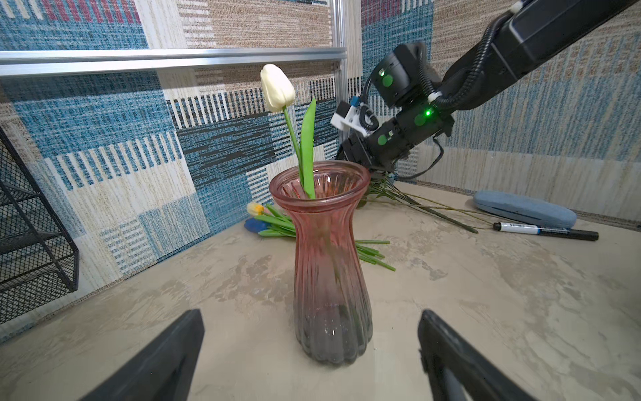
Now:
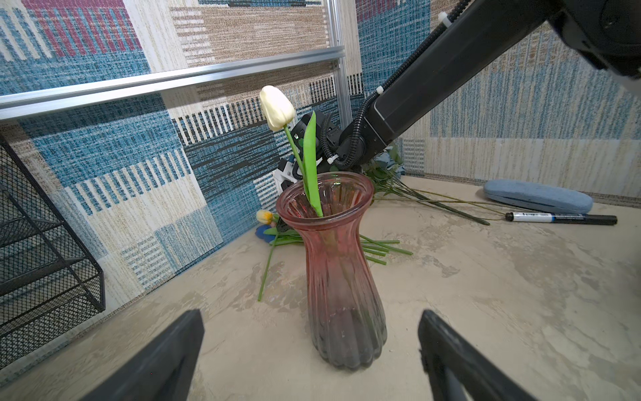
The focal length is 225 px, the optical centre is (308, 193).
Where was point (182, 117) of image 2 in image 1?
[178, 100]
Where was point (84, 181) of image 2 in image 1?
[67, 154]
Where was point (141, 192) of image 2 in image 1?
[128, 172]
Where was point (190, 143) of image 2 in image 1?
[184, 127]
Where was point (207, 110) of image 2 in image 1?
[204, 96]
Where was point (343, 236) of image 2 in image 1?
[336, 222]
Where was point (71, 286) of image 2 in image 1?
[42, 264]
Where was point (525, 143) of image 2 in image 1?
[515, 158]
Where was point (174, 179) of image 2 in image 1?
[164, 163]
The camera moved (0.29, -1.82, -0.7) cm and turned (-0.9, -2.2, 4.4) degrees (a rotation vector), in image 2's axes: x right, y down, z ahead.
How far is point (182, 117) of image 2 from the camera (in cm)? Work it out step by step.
In image 1: (178, 100)
Lens distortion: small
With the camera's turn undone = (178, 100) rotated by (0.9, 2.2, -4.4) degrees = (182, 108)
Shift in y = 108 − 117 = -9 px, too small to triangulate
Estimated depth ≈ 51.9 cm
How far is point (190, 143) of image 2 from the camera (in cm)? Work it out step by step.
In image 1: (184, 127)
Lens distortion: small
With the camera's turn undone = (184, 127) rotated by (0.9, 2.2, -4.4) degrees = (190, 134)
Shift in y = 134 − 143 = -9 px, too small to triangulate
Estimated depth ≈ 54.1 cm
